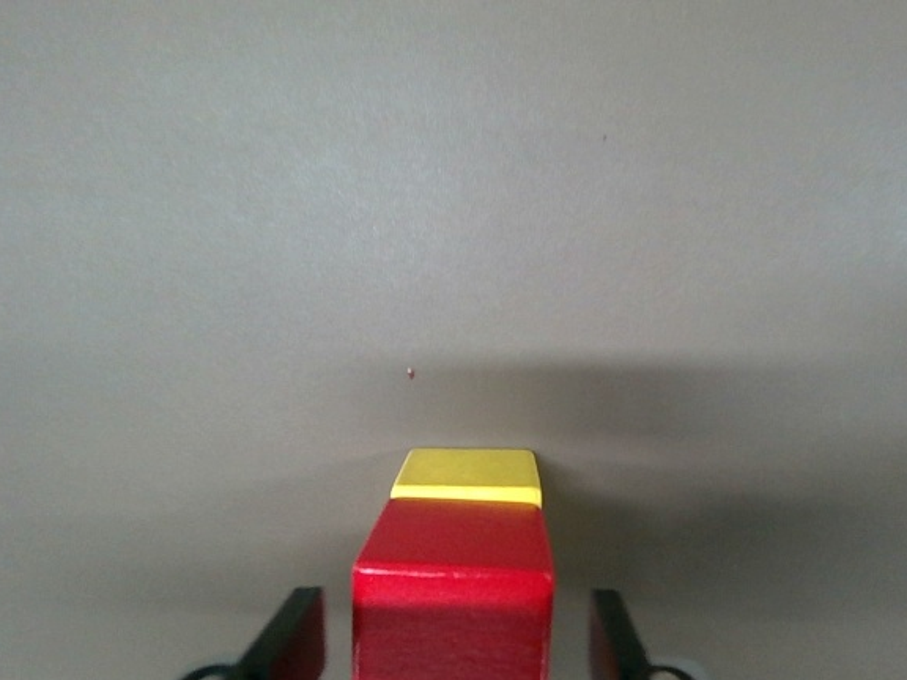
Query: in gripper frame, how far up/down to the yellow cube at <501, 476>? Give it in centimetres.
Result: Shift 2.6 centimetres up.
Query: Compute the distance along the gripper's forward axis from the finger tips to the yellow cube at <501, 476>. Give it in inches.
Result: The yellow cube at <501, 476> is 2.0 inches ahead.
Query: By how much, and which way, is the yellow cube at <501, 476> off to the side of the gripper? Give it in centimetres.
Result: Estimate: 1.3 centimetres right.
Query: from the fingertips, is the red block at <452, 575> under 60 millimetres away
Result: yes
